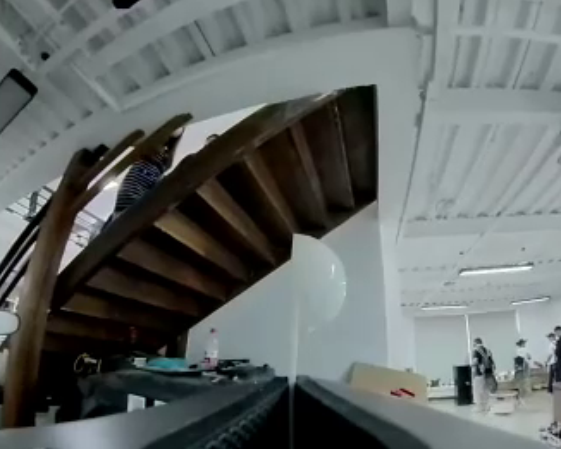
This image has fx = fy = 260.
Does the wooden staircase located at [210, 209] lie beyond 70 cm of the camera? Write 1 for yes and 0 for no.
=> 1
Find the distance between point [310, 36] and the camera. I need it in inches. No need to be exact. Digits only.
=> 40
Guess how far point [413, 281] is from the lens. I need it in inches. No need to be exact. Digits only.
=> 154
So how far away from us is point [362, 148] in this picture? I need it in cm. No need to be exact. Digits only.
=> 177
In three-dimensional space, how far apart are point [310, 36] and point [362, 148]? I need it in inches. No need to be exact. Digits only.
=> 36
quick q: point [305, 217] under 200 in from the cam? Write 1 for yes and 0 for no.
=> 1
